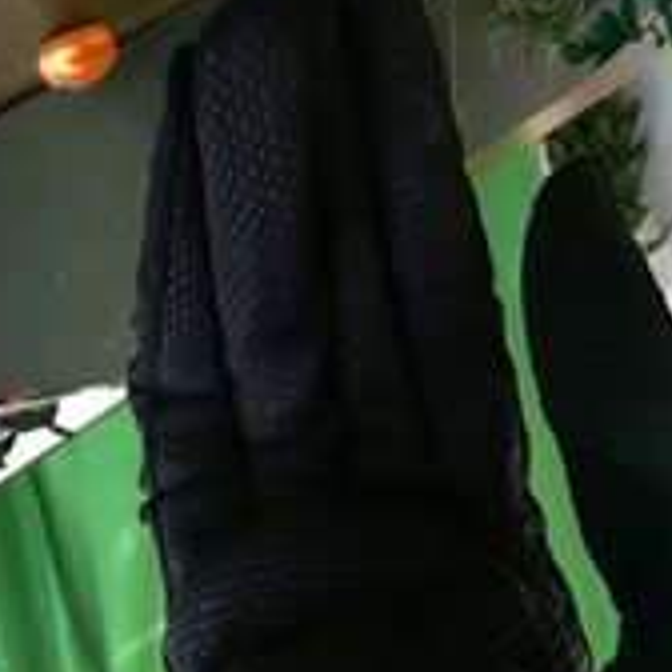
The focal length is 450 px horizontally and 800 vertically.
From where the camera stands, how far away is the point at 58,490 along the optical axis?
1352 mm

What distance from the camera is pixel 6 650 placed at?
4.253 feet

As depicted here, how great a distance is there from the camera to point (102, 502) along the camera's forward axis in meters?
1.353

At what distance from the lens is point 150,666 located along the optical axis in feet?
4.423
